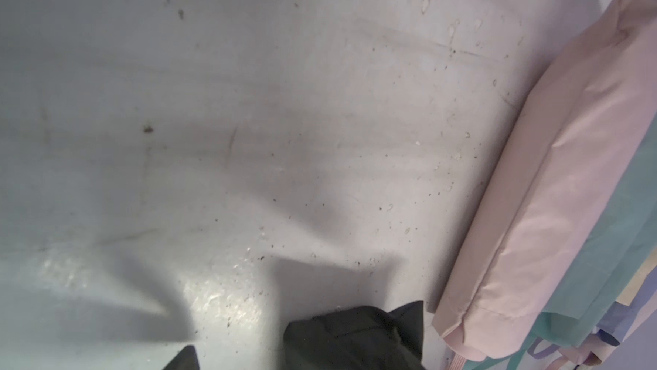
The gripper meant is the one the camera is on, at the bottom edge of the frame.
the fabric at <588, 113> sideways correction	12.5 centimetres to the right
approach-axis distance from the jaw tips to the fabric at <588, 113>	5.3 centimetres
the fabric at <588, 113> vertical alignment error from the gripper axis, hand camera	7.7 centimetres up
